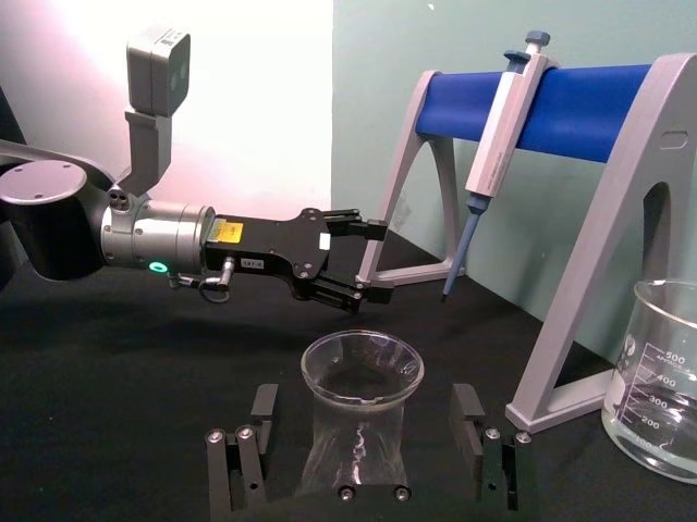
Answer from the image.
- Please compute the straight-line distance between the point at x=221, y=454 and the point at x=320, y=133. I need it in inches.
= 38.4
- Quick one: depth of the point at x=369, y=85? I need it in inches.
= 32.7
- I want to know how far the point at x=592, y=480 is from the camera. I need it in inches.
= 11.4
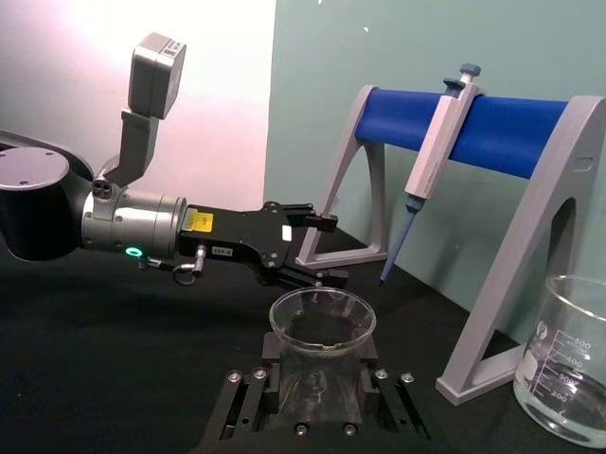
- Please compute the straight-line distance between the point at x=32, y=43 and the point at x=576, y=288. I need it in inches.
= 41.3
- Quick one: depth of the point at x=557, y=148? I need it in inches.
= 11.5
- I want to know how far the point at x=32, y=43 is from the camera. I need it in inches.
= 31.2
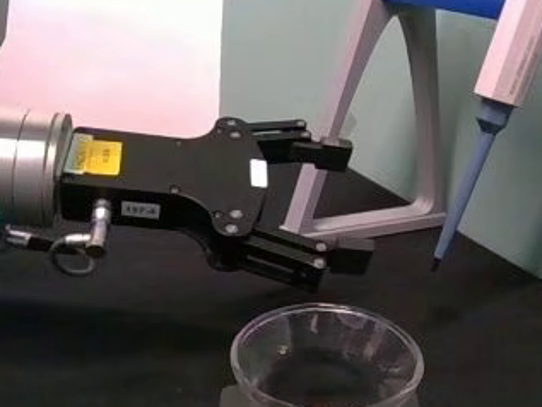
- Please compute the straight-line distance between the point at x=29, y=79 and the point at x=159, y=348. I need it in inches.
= 27.2
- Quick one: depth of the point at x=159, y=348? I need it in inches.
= 16.0
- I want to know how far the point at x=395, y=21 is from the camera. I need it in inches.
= 25.9
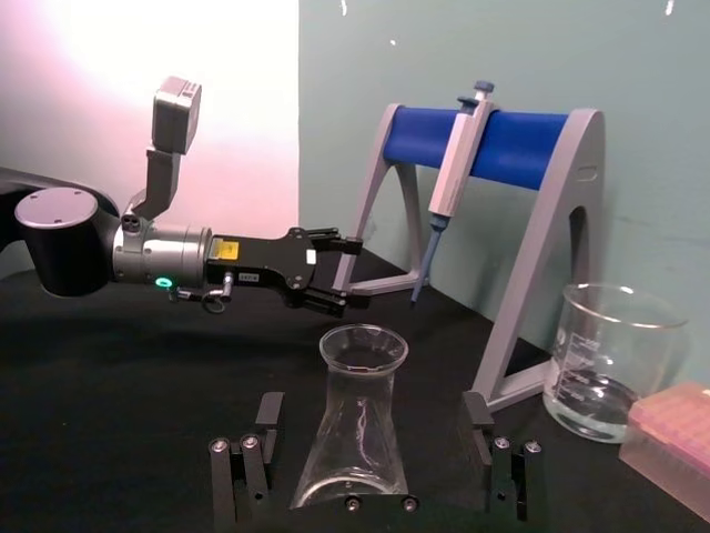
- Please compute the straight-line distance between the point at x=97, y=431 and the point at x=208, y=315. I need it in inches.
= 8.5
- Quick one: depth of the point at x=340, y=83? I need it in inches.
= 34.7
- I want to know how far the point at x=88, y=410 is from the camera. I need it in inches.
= 15.0
